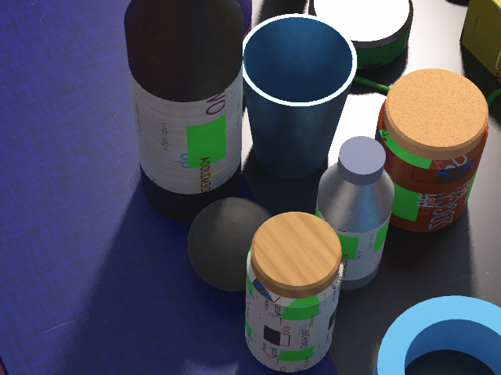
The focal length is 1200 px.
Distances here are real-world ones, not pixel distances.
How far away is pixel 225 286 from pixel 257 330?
5.2 centimetres

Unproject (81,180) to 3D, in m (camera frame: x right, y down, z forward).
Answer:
(-0.129, -0.006, 0.919)

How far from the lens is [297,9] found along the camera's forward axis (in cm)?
101.5

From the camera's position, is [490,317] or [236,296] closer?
[490,317]

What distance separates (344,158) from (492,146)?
0.217 metres

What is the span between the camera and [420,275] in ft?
2.882

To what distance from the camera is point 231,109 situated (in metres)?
0.806

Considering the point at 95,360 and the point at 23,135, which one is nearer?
the point at 95,360

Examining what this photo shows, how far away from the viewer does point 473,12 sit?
95.9 cm

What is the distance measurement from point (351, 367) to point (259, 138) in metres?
0.181

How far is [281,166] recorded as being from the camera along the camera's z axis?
35.68 inches

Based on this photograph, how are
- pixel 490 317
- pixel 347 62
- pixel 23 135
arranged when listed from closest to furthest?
1. pixel 490 317
2. pixel 347 62
3. pixel 23 135

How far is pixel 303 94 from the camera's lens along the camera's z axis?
92.7cm

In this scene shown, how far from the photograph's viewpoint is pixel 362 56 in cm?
96.2

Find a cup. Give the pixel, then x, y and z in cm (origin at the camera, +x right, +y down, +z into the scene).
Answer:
(296, 75), at (3.5, -8.5, 91.3)

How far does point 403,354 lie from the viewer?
791 mm

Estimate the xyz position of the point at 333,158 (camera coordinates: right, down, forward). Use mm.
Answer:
(64, -23, 933)

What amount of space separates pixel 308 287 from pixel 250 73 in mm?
208

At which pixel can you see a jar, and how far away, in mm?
(431, 146), 807 mm
